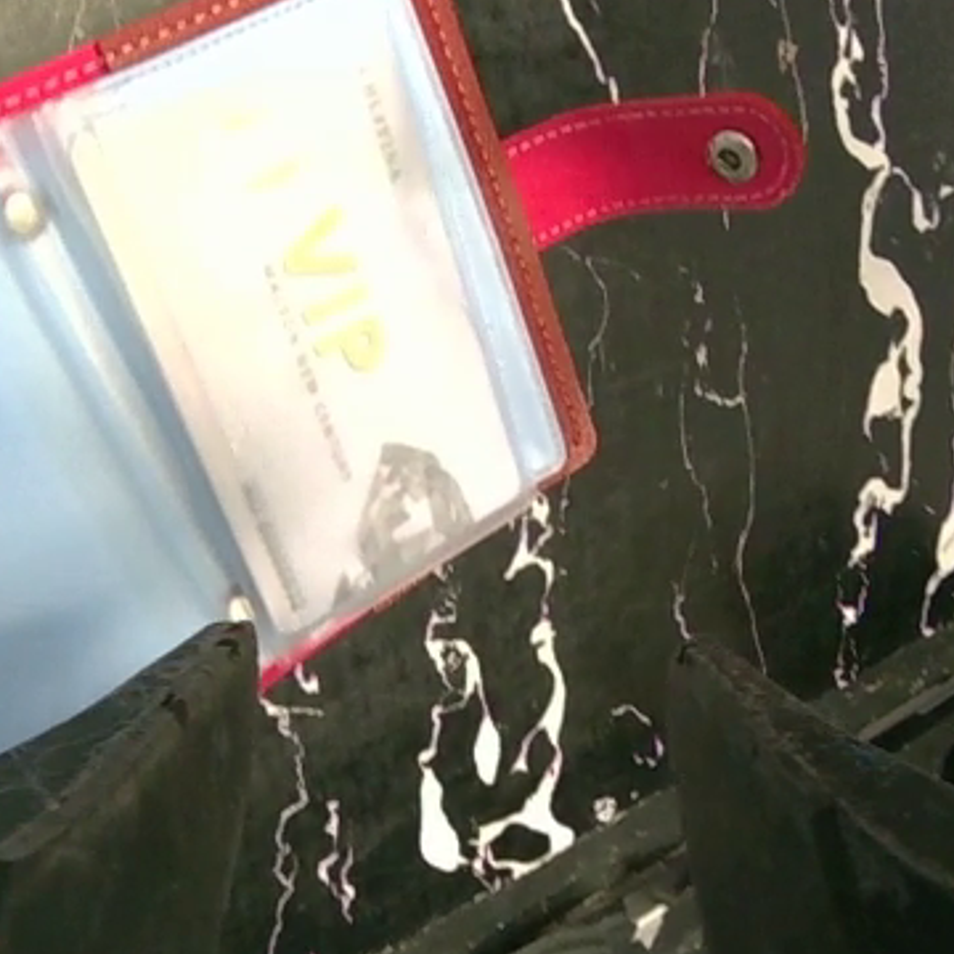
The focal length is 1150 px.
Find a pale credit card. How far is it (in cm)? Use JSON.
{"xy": [258, 186], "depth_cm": 17.4}
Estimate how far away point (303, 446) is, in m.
0.189
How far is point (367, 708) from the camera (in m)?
0.220
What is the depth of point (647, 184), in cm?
20.9
